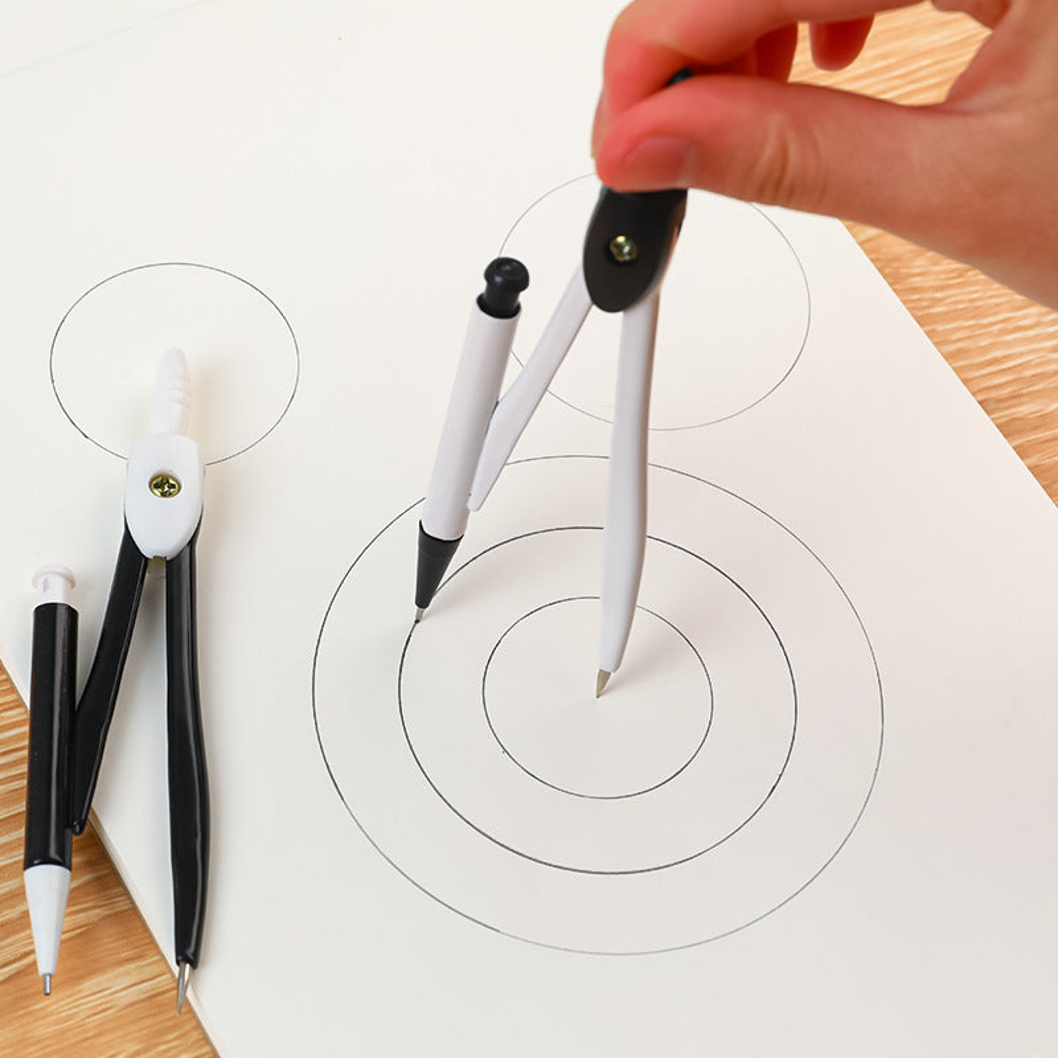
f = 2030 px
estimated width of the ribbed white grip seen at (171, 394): 0.7 centimetres
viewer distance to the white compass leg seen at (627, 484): 36.0 centimetres
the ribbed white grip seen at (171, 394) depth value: 41.2 centimetres
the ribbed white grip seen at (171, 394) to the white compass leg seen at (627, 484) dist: 10.6 centimetres
